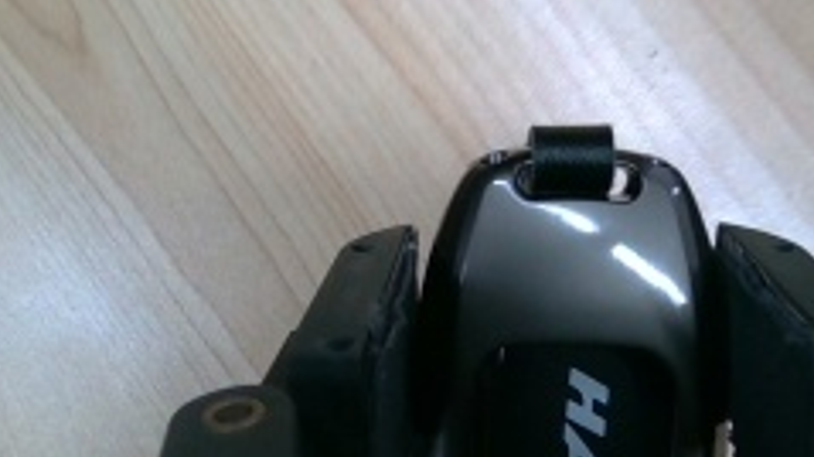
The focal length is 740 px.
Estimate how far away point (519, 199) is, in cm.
8.0
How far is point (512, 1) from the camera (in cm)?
16.8
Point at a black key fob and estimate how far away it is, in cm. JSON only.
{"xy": [567, 404], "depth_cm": 7.8}
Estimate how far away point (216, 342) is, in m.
0.168
